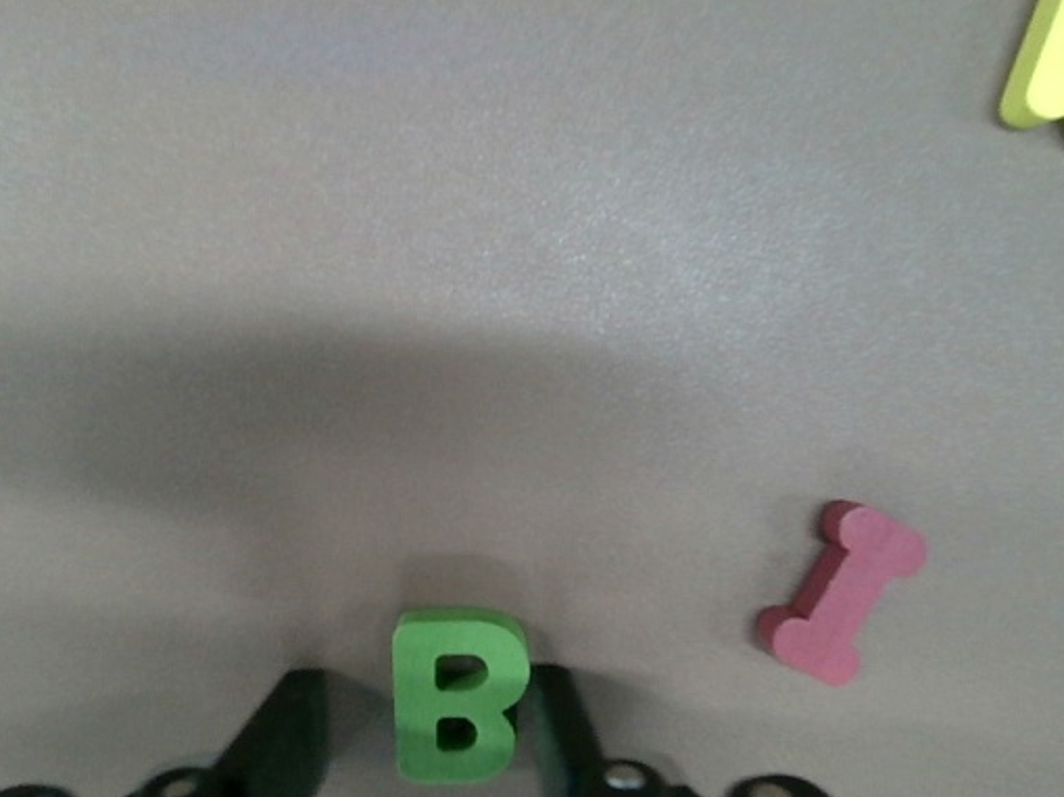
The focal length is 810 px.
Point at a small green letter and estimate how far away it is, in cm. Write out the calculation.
Position in the image: (460, 658)
Edge pixels: (461, 610), (461, 781)
Apparent span = 781 - 610 = 171 px
True span: about 3.2 cm
Depth = focal length * true span / apparent span = 810 * 3.2 / 171 = 15.2 cm
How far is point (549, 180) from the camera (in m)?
0.143
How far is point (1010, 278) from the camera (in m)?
0.146
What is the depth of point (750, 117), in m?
0.142
